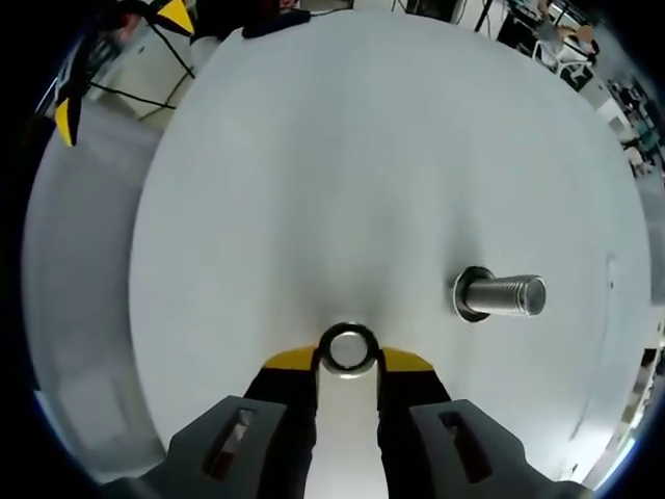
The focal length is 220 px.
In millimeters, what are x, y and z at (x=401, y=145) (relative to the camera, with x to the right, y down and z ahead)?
(46, -81, 146)

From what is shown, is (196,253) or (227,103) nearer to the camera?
(196,253)

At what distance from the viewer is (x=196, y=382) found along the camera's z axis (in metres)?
0.125

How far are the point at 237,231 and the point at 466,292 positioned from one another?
0.154 metres

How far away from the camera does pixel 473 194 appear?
0.137 m

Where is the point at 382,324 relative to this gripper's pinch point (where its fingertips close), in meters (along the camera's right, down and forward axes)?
(0.022, -0.019, 0.002)

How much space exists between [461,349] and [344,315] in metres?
0.083

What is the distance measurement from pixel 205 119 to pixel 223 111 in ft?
0.077

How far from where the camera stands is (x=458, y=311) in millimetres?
118

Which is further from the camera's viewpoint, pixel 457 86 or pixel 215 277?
pixel 457 86

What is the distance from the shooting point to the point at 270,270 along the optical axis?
0.136 m

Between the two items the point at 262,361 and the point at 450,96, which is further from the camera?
the point at 450,96

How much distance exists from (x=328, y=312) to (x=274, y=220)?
6.9 centimetres

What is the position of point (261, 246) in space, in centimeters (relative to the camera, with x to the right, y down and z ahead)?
(-5.2, -0.5, 13.9)

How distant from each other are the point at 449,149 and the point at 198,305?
0.224 m

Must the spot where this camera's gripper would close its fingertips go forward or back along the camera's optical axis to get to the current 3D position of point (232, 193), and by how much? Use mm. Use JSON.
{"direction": "forward", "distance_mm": 21}

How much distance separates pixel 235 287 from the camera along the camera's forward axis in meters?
0.135

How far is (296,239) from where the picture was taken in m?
0.138

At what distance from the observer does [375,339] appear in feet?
0.399

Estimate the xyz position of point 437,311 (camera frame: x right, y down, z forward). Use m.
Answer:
(0.062, 0.036, 0.126)

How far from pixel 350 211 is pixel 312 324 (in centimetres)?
7.5

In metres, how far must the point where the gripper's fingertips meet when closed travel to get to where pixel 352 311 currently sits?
0.028

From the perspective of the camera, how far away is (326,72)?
0.539ft

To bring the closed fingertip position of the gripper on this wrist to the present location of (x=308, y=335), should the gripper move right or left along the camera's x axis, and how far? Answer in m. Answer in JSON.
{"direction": "left", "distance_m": 0.024}

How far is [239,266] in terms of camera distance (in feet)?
0.451
